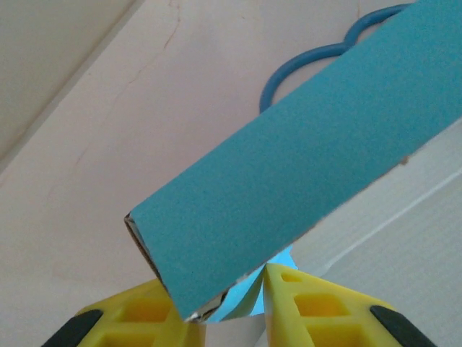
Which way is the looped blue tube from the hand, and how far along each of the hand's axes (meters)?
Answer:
Right 0.074 meters, up 0.062 meters, forward 0.172 meters
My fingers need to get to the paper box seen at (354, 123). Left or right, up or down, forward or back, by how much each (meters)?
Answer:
Right 0.024 meters, up 0.056 meters, back 0.011 meters
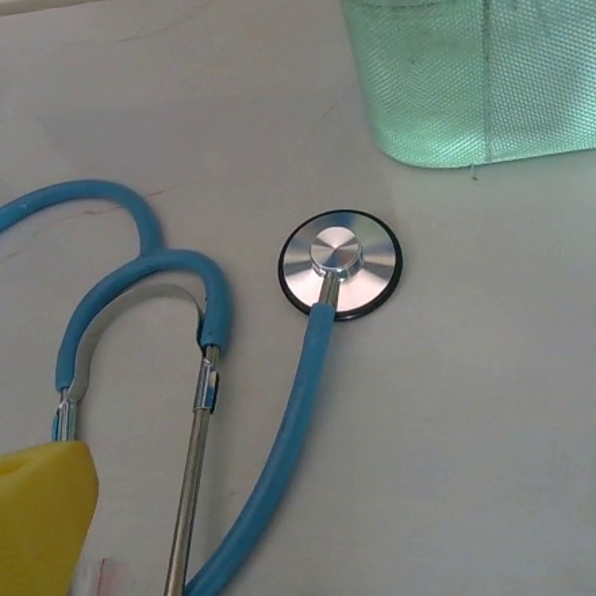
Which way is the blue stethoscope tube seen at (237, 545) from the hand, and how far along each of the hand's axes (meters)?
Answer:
Left 0.033 meters, down 0.058 meters, forward 0.028 meters
